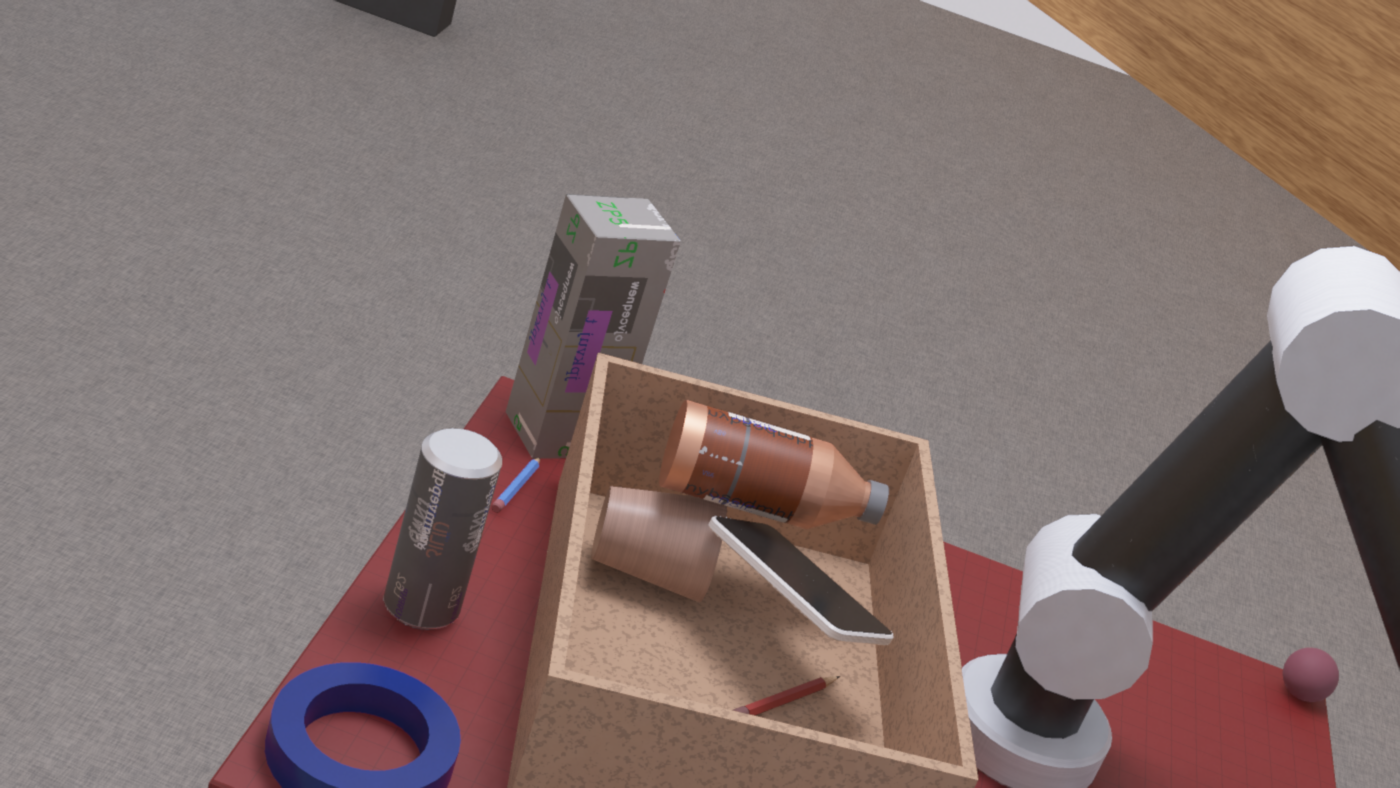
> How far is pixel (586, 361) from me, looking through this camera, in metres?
1.44
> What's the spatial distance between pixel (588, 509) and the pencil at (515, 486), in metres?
0.06
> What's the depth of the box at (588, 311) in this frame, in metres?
1.42
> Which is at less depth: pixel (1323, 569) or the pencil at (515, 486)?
pencil at (515, 486)
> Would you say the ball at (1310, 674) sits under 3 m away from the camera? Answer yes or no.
Yes
